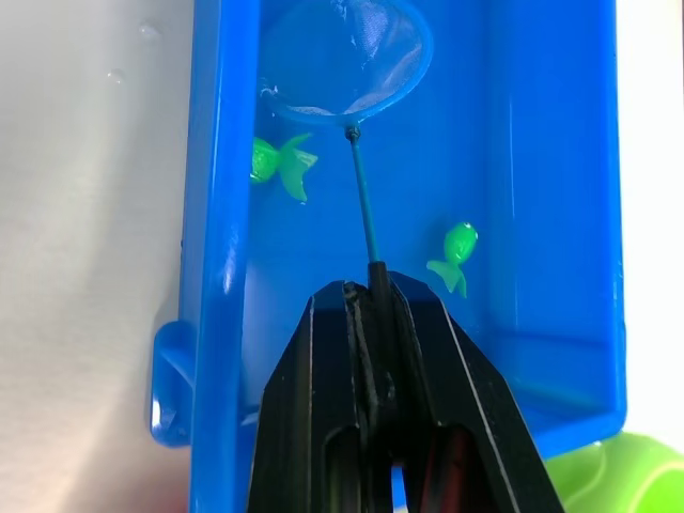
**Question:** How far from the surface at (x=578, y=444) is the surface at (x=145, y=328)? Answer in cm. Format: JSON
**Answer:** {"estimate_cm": 19}

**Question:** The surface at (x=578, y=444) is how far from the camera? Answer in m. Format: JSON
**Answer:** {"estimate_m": 0.18}

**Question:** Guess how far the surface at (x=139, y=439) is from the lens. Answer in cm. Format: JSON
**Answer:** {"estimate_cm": 16}

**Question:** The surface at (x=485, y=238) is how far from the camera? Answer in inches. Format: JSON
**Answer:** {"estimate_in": 9}

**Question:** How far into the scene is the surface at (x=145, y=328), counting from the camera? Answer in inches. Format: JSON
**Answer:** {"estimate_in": 6}

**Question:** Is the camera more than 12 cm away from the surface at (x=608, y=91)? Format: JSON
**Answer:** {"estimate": true}

